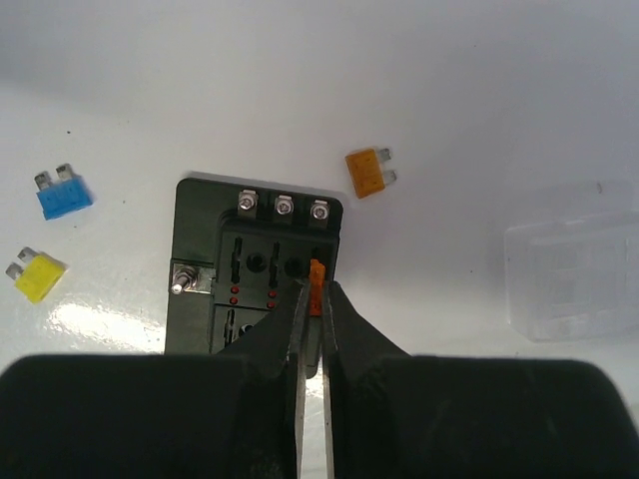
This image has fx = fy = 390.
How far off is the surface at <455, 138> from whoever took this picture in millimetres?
168 millimetres.

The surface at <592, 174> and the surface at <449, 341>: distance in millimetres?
100 millimetres.

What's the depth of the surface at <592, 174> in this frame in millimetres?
174 millimetres.

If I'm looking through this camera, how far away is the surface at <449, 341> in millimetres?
189 millimetres.

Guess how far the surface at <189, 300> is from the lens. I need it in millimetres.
172 millimetres.

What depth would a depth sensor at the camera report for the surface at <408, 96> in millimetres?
163 millimetres.

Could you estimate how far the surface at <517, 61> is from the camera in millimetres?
163 millimetres.

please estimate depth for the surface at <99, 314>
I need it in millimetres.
177 millimetres.

